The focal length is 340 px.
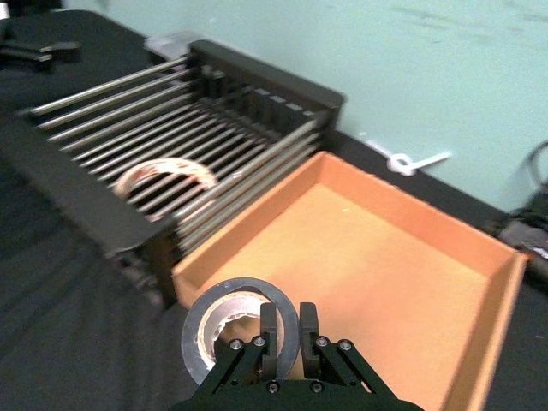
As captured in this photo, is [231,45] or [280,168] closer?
[280,168]

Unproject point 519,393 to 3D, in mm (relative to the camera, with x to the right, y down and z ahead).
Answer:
(171, 129, 235)

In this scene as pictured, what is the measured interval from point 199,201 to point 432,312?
0.207 meters

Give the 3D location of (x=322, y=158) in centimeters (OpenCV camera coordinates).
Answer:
(4.9, -5.5, 35.6)

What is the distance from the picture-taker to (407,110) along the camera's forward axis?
0.380 meters

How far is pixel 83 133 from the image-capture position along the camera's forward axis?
356 mm

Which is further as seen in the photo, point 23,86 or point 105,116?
point 23,86

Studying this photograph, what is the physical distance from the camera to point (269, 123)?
402 mm

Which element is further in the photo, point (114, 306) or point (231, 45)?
point (231, 45)

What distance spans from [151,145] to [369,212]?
255mm

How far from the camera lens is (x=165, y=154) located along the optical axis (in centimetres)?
37.5

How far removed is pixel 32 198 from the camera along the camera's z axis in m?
0.327

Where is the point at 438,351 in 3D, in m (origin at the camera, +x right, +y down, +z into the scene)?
(0.123, 0.106, 0.252)

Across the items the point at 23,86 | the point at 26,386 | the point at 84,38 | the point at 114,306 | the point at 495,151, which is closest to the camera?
the point at 26,386

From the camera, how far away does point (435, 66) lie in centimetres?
33.6

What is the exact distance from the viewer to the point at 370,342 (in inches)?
9.98

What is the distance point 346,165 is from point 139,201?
208mm

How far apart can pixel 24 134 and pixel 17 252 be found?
0.101 m

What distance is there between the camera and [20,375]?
0.712ft

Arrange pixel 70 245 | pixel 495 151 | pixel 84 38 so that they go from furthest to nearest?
pixel 84 38 > pixel 495 151 > pixel 70 245

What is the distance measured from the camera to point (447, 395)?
22.9 centimetres

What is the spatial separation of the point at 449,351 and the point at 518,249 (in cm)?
11.4

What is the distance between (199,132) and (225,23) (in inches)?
7.71
